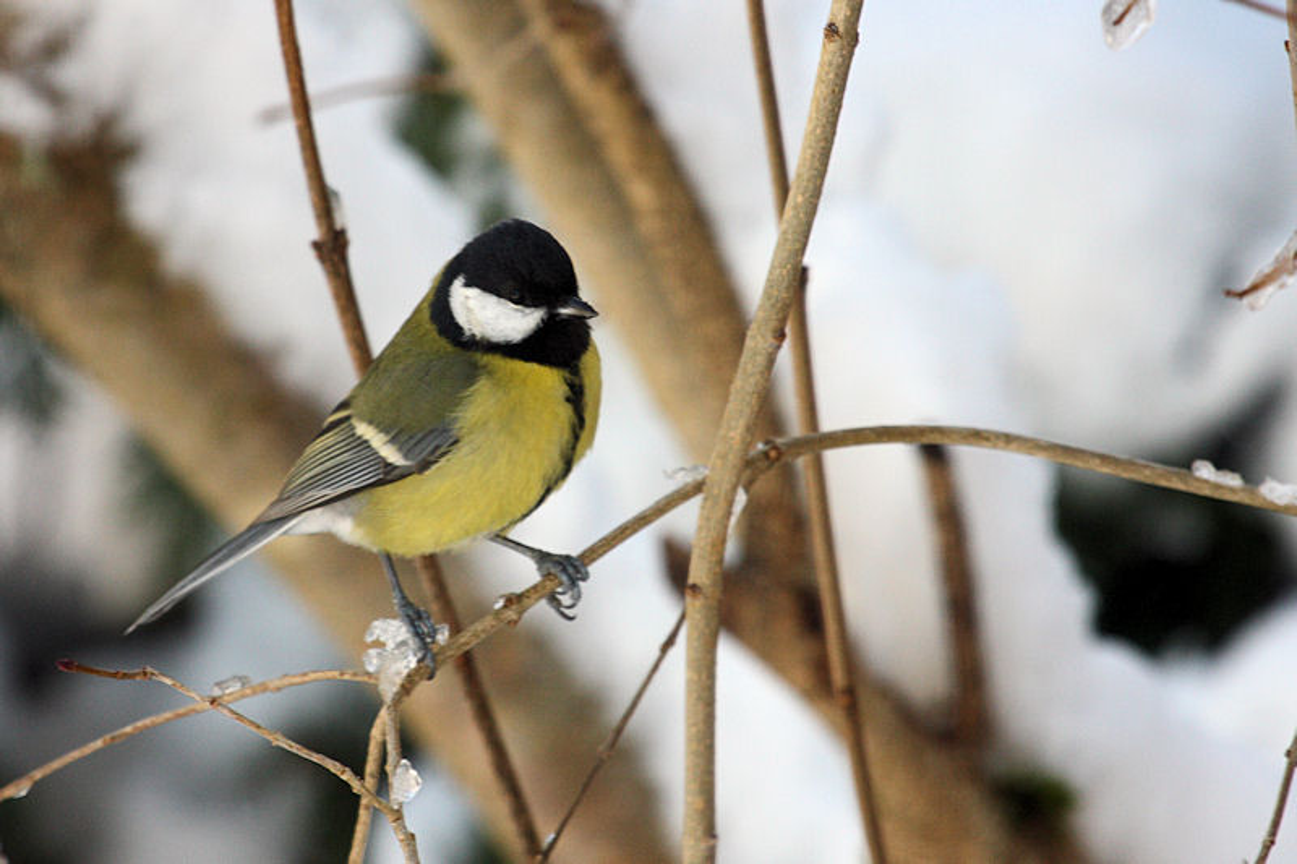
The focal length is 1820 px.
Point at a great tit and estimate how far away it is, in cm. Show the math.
Pixel: (451, 423)
Edge pixels: (127, 631), (574, 274)
Size in pixels = sqrt((574 - 127)**2 + (631 - 274)**2) = 572 px
Physical size ~ 11.7 cm
Depth = focal length * physical size / size in pixels = 1820 * 11.7 / 572 = 37.2 cm
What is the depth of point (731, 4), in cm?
45.9
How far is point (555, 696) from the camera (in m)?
0.47
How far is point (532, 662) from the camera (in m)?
0.47
